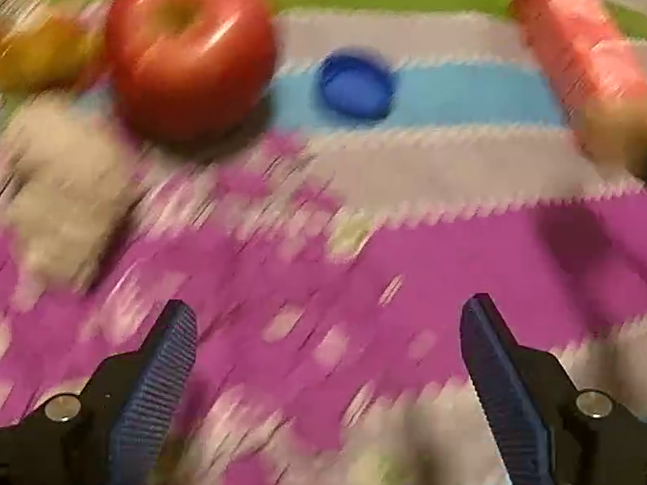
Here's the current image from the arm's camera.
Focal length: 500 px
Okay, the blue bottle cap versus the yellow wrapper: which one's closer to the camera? yellow wrapper
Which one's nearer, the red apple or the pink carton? red apple
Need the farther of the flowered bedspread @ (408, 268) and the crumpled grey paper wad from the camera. flowered bedspread
